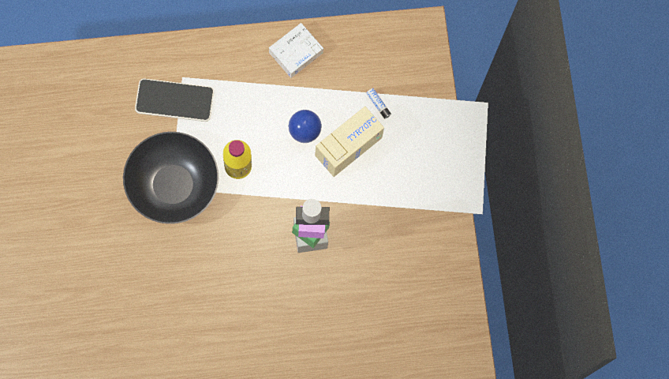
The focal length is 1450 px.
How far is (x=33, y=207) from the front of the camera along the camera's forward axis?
285.3cm

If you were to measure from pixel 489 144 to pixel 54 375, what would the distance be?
1.285 meters

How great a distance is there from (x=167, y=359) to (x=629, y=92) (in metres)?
1.536

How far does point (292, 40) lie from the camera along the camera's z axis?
2.929 meters

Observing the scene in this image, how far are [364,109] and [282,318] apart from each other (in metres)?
0.438

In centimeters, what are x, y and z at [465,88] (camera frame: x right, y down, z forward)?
(33.3, -25.9, 370.7)

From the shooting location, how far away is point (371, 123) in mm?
2847

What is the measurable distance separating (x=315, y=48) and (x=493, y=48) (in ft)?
3.047

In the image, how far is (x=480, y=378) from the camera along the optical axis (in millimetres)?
2802

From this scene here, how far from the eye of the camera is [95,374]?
2775 millimetres

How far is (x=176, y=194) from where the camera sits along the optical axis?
286.6 centimetres

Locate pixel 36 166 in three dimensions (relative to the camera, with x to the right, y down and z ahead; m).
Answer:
(-0.589, -0.044, 2.874)

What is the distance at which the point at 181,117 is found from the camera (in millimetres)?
2903

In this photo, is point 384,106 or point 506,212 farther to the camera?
point 506,212

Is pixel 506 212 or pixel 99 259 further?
pixel 506 212

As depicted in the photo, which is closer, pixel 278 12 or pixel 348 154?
pixel 348 154

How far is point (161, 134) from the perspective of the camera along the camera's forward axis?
9.326 ft
